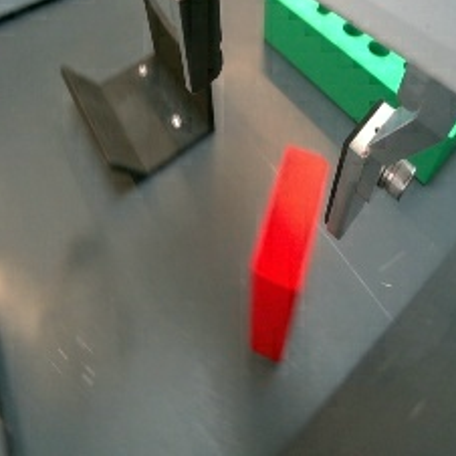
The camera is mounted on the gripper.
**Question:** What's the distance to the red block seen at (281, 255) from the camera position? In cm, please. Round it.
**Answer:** around 15 cm

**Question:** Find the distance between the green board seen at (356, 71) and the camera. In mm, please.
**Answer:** around 304 mm

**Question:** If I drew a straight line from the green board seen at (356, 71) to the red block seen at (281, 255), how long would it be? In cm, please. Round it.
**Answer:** around 21 cm

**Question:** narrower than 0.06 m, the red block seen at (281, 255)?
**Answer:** yes

